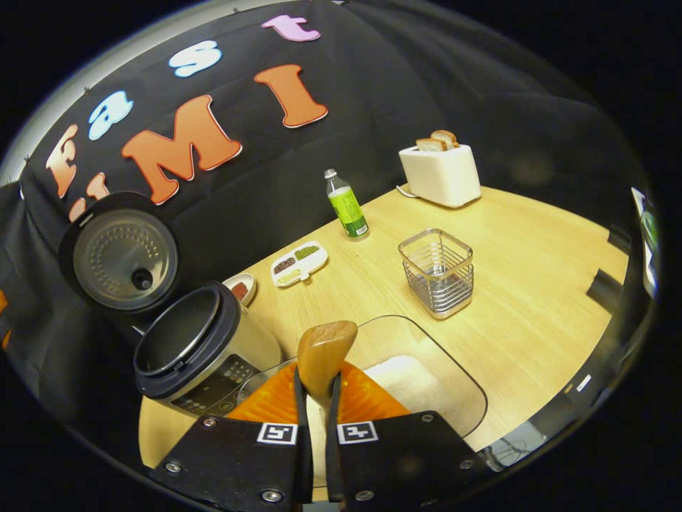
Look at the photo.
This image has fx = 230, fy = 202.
### What's the depth of the rice cooker near (199, 353) in this frame? Use cm. Leave out the unit.
16.9

### Length of the straight line joining the small bowl near (243, 287) and the rice cooker near (199, 353)? Use cm. Leave out the unit.
46.1

### From this vantage point, how far off is the wooden spoon near (321, 353)? Use cm. Leave out the unit.
9.9

### closer one? the small bowl near (243, 287) / point (454, 149)
point (454, 149)

### i need the depth for the green bottle near (347, 205)
Use cm. Leave out the unit.
53.3

### Please estimate how far the green bottle near (347, 205) lies from point (268, 298). Use cm. Leave out the unit.
32.4

